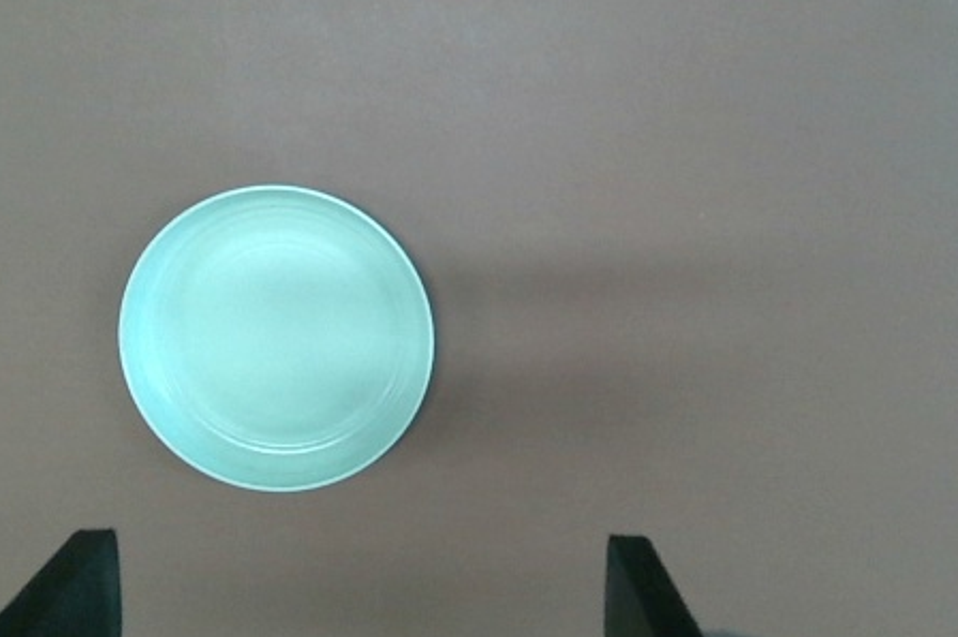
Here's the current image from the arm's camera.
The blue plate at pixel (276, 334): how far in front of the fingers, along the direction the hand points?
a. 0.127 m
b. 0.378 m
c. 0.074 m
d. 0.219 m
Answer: b. 0.378 m
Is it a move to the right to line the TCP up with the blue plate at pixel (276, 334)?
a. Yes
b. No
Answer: b. No
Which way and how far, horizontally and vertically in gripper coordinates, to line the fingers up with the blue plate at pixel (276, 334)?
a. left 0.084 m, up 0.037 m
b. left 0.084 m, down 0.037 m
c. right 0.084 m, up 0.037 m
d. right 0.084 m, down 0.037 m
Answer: b. left 0.084 m, down 0.037 m
